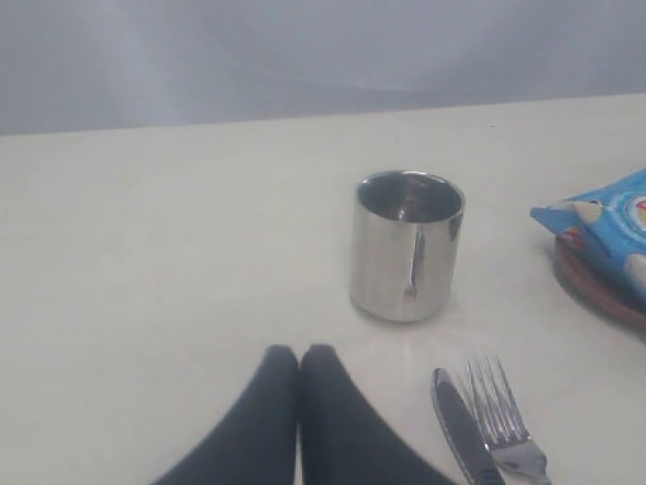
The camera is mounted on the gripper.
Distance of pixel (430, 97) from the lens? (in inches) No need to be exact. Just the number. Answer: 40
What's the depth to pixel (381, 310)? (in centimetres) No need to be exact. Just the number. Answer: 39
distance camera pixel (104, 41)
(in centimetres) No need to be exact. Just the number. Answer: 87
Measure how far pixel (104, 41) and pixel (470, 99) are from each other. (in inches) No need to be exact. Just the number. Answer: 22
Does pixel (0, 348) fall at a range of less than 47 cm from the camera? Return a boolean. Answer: True
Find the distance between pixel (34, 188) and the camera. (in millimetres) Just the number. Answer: 542
